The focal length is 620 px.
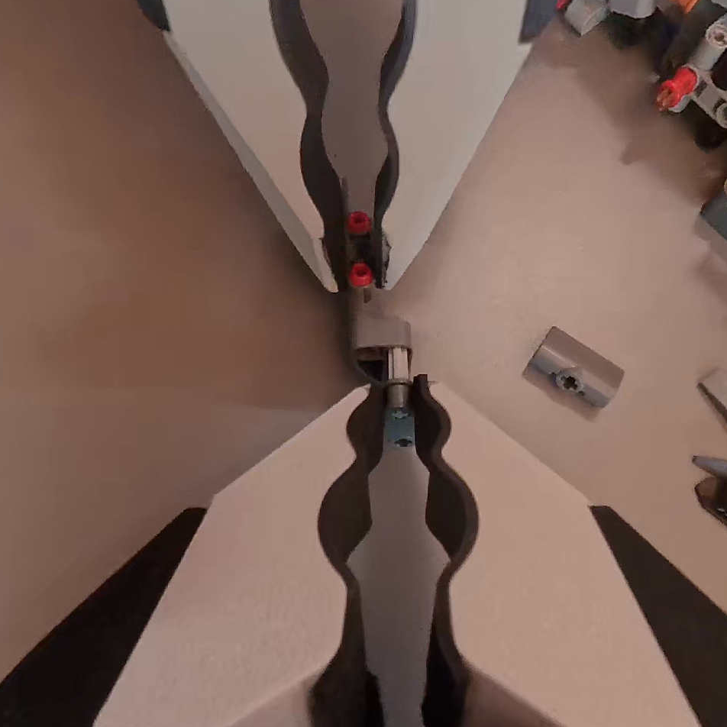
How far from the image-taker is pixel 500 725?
63 mm

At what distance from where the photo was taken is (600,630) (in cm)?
6.9

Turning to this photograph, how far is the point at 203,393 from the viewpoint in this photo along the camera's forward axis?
0.566ft

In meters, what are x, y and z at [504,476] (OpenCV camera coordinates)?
(0.024, 0.019, 0.098)

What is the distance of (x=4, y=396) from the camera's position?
0.173m

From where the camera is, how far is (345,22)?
0.695 ft

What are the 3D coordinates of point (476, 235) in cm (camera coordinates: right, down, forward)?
(3.5, -3.5, 18.7)

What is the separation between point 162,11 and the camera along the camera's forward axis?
0.115m

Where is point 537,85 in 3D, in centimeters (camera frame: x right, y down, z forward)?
(5.6, -8.4, 20.3)

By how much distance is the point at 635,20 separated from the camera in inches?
7.89

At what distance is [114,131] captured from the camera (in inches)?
7.86

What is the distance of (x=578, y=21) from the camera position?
20.4cm
